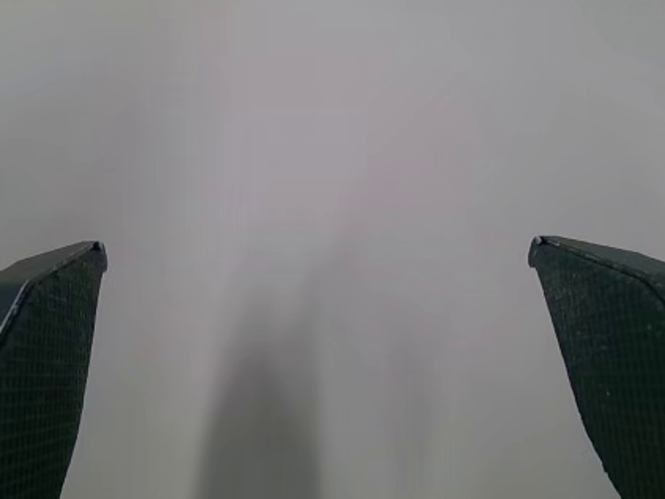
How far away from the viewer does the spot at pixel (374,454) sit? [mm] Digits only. 134
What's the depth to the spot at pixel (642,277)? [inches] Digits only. 3
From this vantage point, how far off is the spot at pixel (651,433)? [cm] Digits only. 8
